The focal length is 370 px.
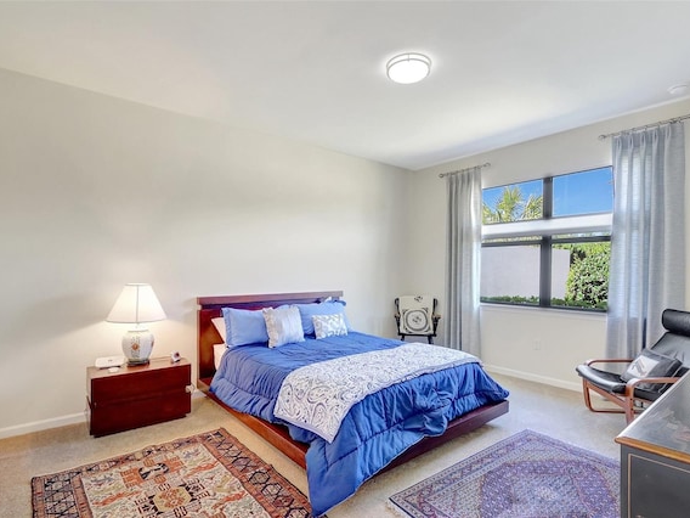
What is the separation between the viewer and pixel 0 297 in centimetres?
286

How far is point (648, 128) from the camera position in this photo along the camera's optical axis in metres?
3.48

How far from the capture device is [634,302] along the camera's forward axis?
351 cm

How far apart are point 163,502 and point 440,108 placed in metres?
3.64

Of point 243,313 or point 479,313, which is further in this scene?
point 479,313

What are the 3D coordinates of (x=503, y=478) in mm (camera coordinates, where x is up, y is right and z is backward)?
(-1383, 1001, -2346)

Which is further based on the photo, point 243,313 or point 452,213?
point 452,213

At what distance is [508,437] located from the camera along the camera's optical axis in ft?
9.53

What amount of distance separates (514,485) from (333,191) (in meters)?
3.68

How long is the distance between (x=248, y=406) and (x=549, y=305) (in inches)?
137

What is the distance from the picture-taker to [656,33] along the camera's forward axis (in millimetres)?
2344

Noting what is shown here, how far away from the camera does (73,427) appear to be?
3059 mm

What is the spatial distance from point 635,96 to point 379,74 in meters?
2.31

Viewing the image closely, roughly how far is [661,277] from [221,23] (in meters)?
4.11

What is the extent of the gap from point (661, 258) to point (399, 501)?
3179 mm

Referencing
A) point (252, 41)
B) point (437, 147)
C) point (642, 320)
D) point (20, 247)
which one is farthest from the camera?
point (437, 147)

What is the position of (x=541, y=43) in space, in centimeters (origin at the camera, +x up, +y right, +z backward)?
(143, 130, -247)

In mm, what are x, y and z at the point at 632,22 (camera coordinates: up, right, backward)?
(1426, 1734, -2242)

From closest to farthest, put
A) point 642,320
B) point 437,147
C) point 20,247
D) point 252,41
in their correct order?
point 252,41 → point 20,247 → point 642,320 → point 437,147

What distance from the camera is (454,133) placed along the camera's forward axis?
414cm

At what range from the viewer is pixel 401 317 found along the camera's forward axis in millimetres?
5267

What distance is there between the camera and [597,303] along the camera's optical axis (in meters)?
3.93

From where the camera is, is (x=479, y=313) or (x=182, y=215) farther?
(x=479, y=313)
